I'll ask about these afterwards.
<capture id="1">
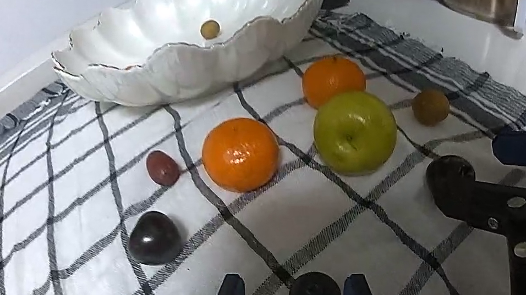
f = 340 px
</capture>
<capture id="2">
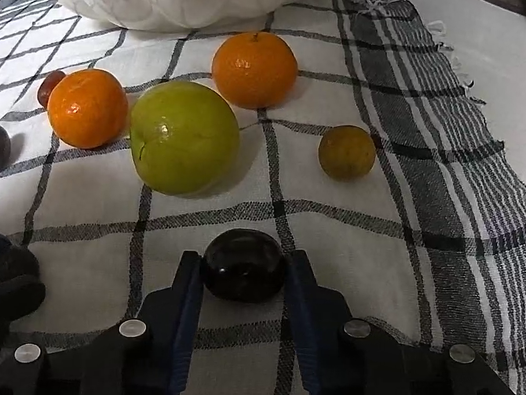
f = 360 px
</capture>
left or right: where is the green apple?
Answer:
left
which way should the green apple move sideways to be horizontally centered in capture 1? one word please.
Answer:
left
